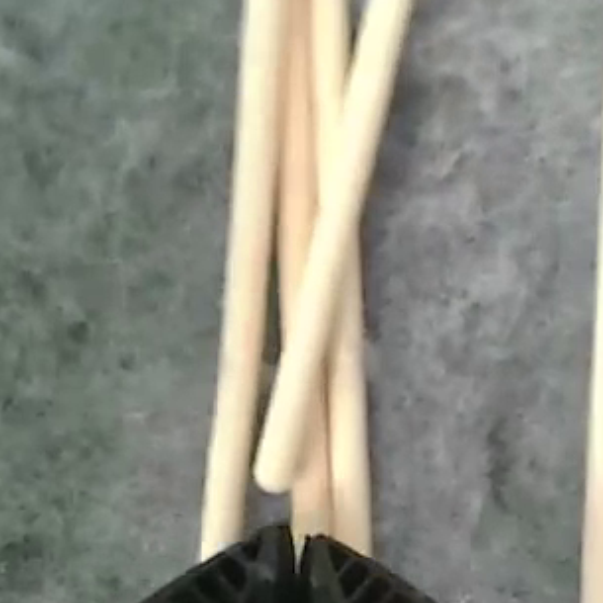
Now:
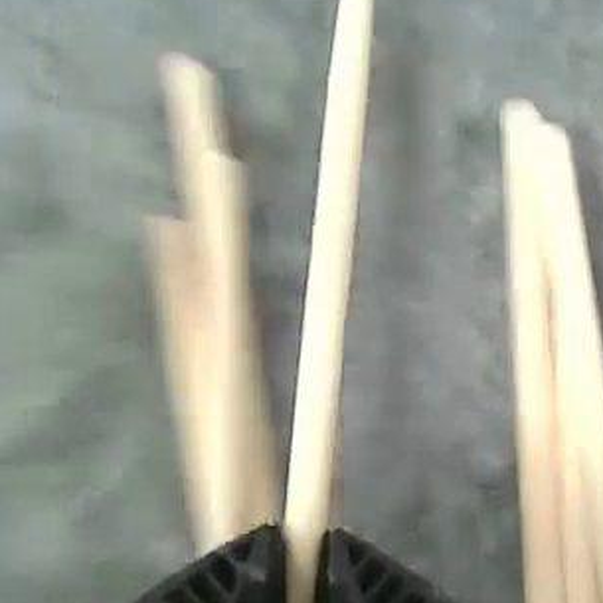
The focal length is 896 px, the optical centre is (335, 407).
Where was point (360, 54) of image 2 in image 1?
out of view
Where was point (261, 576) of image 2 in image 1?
on the gripper
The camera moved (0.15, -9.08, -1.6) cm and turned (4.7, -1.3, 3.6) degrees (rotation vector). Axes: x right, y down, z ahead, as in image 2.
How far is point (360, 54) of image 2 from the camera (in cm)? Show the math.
Match in image 1: out of view, so can't triangulate
Estimated depth ≈ 17.3 cm
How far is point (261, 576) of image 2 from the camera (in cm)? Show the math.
Match in image 1: it moves with the camera, so can't triangulate
Estimated depth ≈ 12.0 cm
